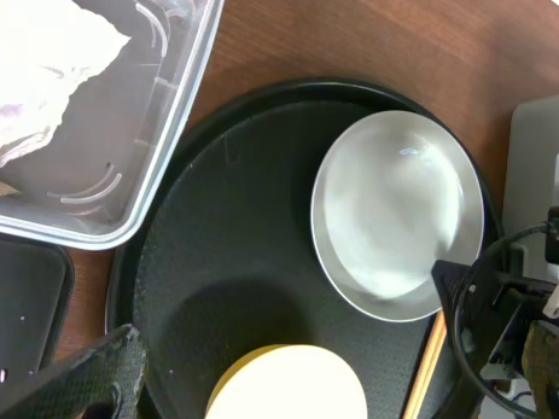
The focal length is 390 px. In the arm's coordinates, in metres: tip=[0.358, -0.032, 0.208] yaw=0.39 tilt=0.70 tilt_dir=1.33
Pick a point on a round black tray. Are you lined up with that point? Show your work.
Round black tray: pixel (220, 287)
Where the gripper would land if lowered vertically: (205, 274)
Gap right in the image ≈ 0.011 m
Gap up in the image ≈ -0.010 m
Image right, in the arm's axes = (cos(yaw), sin(yaw)) = (cos(0.39), sin(0.39)) = (0.925, 0.380)
Image up, in the arm's axes = (-sin(yaw), cos(yaw)) = (-0.380, 0.925)
Move = gap right × image right + gap up × image up = 0.011 × (0.925, 0.380) + (-0.010) × (-0.380, 0.925) = (0.014, -0.005) m
Target = tip + move = (0.358, -0.032) + (0.014, -0.005) = (0.372, -0.037) m
Length of the move = √(0.014² + (-0.005)²) = 0.015 m
Lined up (within 0.02 m)? 0.015 < 0.02, so yes
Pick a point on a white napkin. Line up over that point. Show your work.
White napkin: pixel (35, 44)
Where the gripper would land if lowered vertically: (205, 274)
Gap right in the image ≈ -0.105 m
Gap up in the image ≈ 0.137 m
Image right, in the arm's axes = (cos(yaw), sin(yaw)) = (cos(0.39), sin(0.39)) = (0.925, 0.380)
Image up, in the arm's axes = (-sin(yaw), cos(yaw)) = (-0.380, 0.925)
Move = gap right × image right + gap up × image up = -0.105 × (0.925, 0.380) + 0.137 × (-0.380, 0.925) = (-0.149, 0.087) m
Target = tip + move = (0.358, -0.032) + (-0.149, 0.087) = (0.209, 0.055) m
Length of the move = √((-0.149)² + 0.087²) = 0.173 m
Already lined up (within 0.02 m)? 0.173 ≥ 0.02, so no
